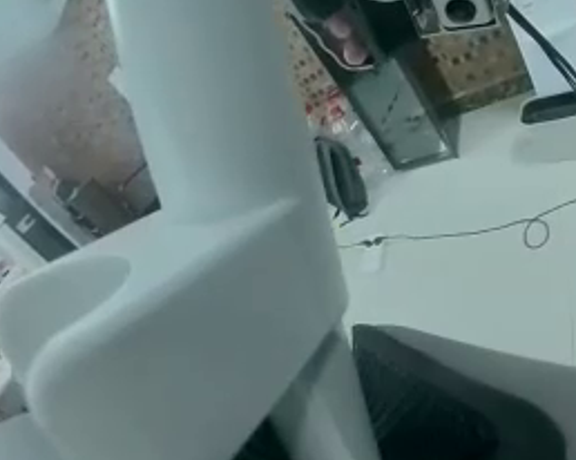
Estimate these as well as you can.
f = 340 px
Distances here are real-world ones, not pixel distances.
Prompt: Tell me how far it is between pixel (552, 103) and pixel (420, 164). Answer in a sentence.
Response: It comes to 0.77 metres.

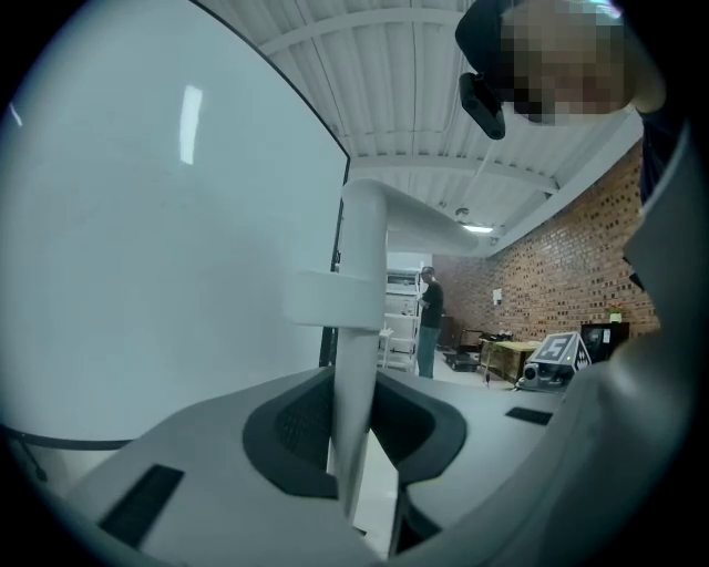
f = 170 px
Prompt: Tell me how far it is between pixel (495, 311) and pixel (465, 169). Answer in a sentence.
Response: It comes to 2.92 metres.

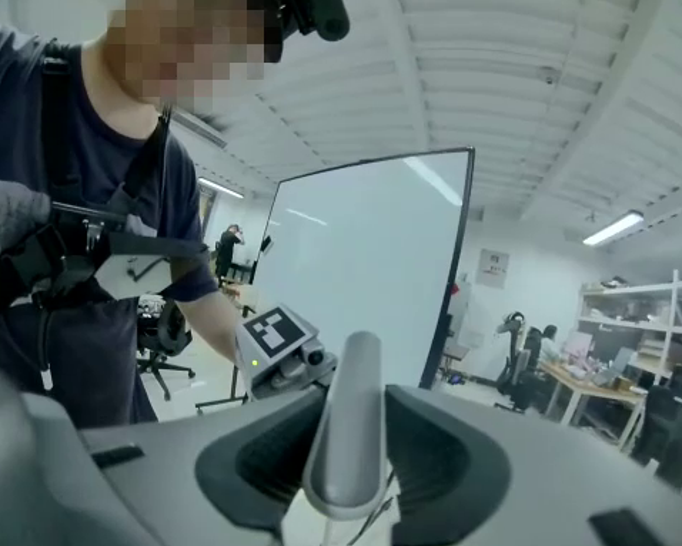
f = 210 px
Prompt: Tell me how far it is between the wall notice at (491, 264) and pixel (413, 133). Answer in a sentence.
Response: It comes to 2.41 metres.

